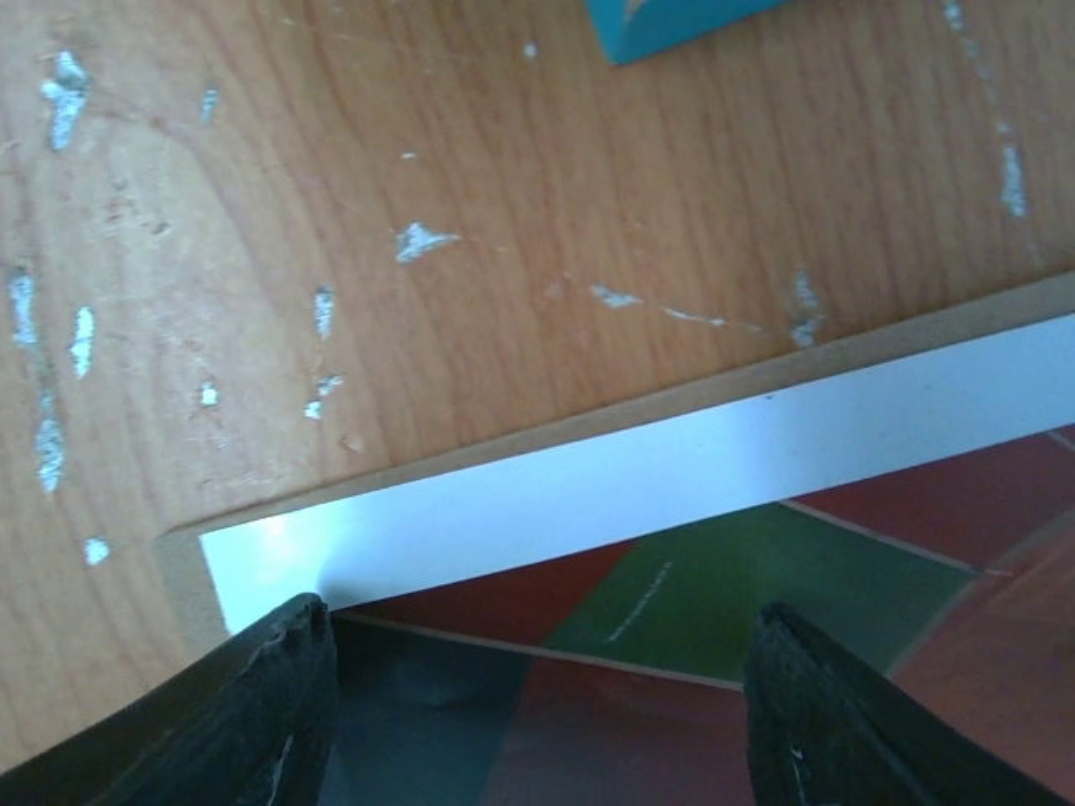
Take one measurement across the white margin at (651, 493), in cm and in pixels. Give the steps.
Physical size ~ 1.6 cm
Endpoints: (635, 427), (661, 530)
Size in pixels = sqrt((661 - 635)**2 + (530 - 427)**2) = 106 px
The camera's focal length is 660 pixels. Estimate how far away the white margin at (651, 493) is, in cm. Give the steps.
Depth = focal length * physical size / size in pixels = 660 * 1.6 / 106 = 10.0 cm
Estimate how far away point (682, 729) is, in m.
0.10
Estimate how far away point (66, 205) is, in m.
0.09
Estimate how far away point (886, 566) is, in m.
0.10
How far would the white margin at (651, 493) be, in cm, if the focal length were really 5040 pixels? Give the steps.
Depth = focal length * physical size / size in pixels = 5040 * 1.6 / 106 = 76.1 cm
